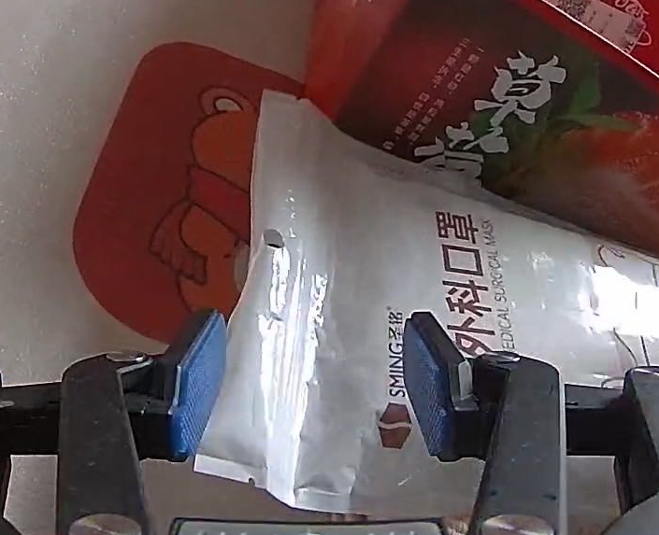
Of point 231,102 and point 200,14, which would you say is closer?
point 231,102

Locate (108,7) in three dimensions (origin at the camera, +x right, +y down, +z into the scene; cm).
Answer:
(-11.3, -13.1, 32.7)

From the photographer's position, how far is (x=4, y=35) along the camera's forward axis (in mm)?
277

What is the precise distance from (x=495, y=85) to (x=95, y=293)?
0.17m

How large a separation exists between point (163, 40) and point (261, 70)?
5.5 centimetres

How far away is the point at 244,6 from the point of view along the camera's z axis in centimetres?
39.1

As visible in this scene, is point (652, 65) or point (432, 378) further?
point (652, 65)

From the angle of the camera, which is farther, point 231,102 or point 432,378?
point 231,102

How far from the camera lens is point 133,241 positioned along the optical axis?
254mm

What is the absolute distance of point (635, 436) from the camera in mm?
86

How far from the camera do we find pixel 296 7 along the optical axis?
41.9 cm

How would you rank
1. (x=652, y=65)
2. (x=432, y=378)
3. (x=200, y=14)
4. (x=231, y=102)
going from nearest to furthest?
1. (x=432, y=378)
2. (x=231, y=102)
3. (x=200, y=14)
4. (x=652, y=65)

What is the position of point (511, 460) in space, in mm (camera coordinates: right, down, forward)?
(21, 23, 78)

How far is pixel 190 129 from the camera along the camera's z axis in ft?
1.00

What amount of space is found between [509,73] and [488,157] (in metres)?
0.04

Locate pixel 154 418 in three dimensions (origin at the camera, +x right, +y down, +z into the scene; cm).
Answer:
(-2.5, 2.3, 9.9)

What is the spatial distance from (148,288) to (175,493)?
77 mm

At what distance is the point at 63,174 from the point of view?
25.5 centimetres

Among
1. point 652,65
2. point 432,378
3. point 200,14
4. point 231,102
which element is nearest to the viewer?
point 432,378

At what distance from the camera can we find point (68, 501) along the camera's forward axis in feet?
0.23

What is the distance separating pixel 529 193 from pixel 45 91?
22.0 centimetres

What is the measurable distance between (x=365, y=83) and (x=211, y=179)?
0.08 metres

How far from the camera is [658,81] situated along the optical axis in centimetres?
26.3
